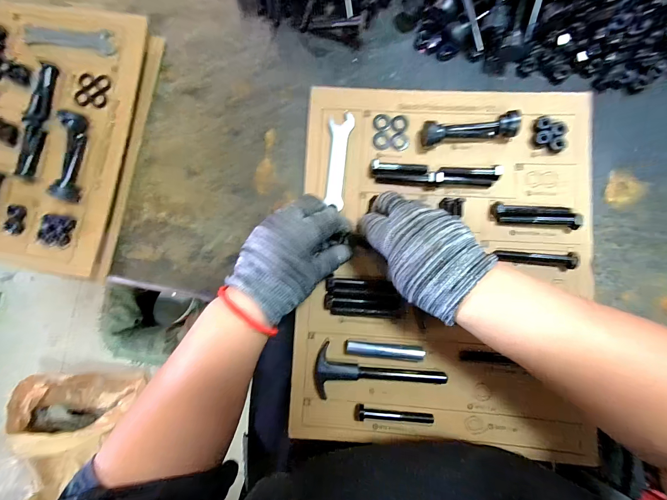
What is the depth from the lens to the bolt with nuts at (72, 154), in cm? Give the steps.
Edges: (74, 112), (63, 201)
Actual span across the view: about 9.8 cm
Span in pixels = sqrt((74 - 63)^2 + (201 - 112)^2) = 90 px
Focal length: about 300 px
Depth = focal length * actual span / span in pixels = 300 * 9.8 / 90 = 32.7 cm
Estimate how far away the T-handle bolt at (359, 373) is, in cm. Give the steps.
Edges: (320, 348), (446, 383)
Actual span across the view: about 13.4 cm
Span in pixels = sqrt((446 - 320)^2 + (383 - 348)^2) = 131 px
Depth = focal length * actual span / span in pixels = 300 * 13.4 / 131 = 30.7 cm
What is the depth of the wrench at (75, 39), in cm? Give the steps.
Edges: (23, 40), (115, 44)
Actual span across the view: about 10.4 cm
Span in pixels = sqrt((115 - 23)^2 + (44 - 40)^2) = 92 px
Depth = focal length * actual span / span in pixels = 300 * 10.4 / 92 = 33.9 cm
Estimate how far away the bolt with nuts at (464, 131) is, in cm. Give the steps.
Edges: (419, 136), (521, 123)
Actual span across the view: about 10.9 cm
Span in pixels = sqrt((521 - 419)^2 + (136 - 123)^2) = 103 px
Depth = focal length * actual span / span in pixels = 300 * 10.9 / 103 = 31.7 cm
